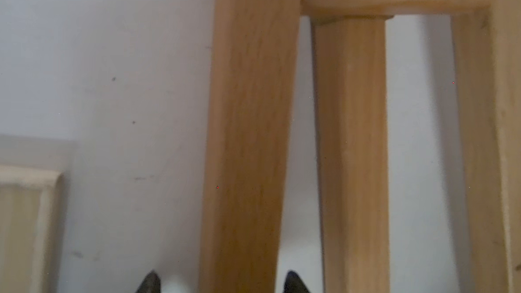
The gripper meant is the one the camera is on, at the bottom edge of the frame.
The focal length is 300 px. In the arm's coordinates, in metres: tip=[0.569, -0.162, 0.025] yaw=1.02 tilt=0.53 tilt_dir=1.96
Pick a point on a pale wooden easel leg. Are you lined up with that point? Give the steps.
Pale wooden easel leg: pixel (250, 133)
Going straight down, the gripper lands at: (220, 286)
Gap right in the image ≈ 0.000 m
Gap up in the image ≈ 0.048 m
Image right, in the arm's axes = (cos(yaw), sin(yaw)) = (cos(1.02), sin(1.02)) = (0.523, 0.852)
Image up, in the arm's axes = (-sin(yaw), cos(yaw)) = (-0.852, 0.523)
Move = gap right × image right + gap up × image up = 0.000 × (0.523, 0.852) + 0.048 × (-0.852, 0.523) = (-0.041, 0.025) m
New position = tip + move = (0.569, -0.162) + (-0.041, 0.025) = (0.528, -0.137) m
Distance to move = √((-0.041)² + 0.025²) = 0.048 m
Lined up (within 0.02 m)? 0.048 ≥ 0.02, so no
